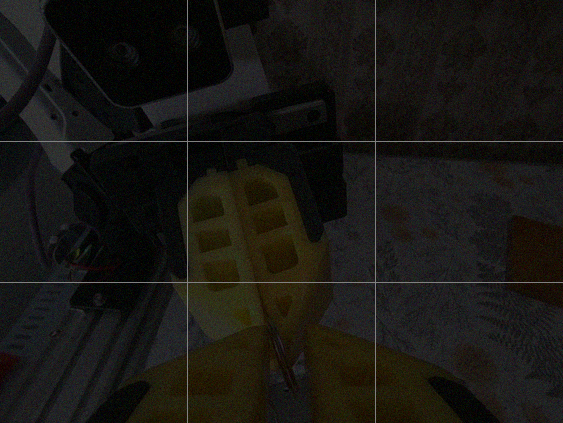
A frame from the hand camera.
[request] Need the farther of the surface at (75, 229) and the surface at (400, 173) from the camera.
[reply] the surface at (400, 173)
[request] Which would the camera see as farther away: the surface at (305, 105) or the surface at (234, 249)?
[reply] the surface at (305, 105)
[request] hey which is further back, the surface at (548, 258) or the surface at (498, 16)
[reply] the surface at (498, 16)
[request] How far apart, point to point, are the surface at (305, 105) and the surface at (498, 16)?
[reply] 53.9 centimetres
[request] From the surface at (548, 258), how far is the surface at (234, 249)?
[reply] 44.7 centimetres
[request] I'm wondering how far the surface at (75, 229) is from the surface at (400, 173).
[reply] 49.2 centimetres
